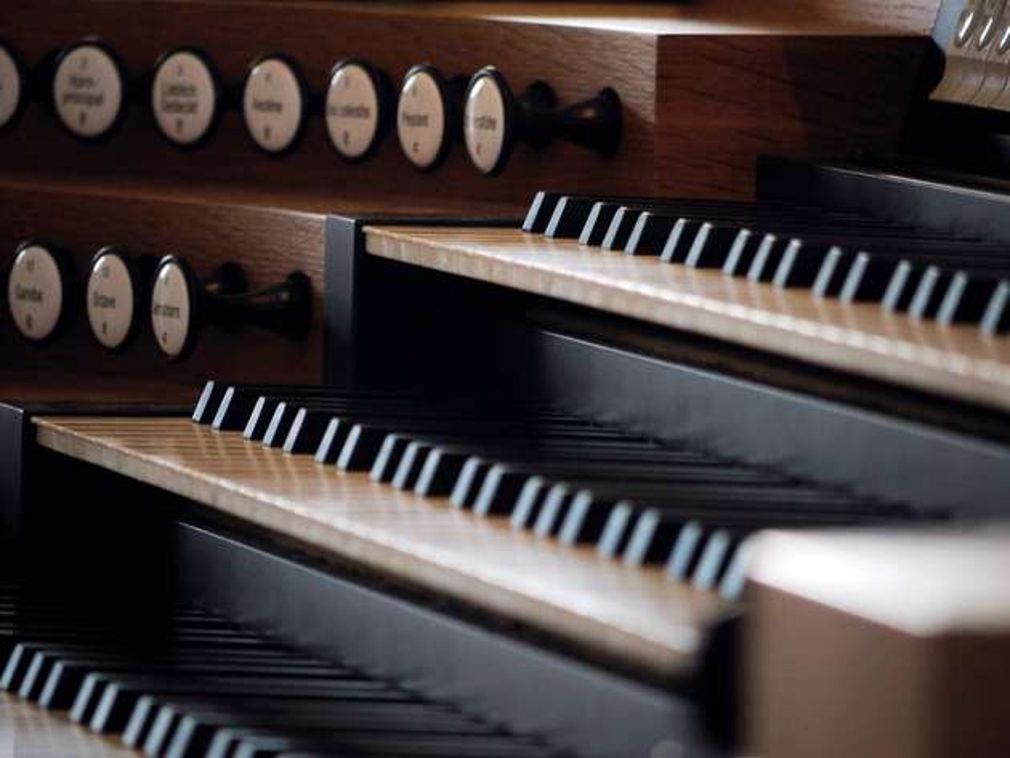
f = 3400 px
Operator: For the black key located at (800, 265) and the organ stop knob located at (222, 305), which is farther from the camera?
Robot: organ stop knob
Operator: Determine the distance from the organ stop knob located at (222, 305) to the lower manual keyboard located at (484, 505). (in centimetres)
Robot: 27.6
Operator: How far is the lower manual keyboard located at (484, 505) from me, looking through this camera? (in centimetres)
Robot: 92.1
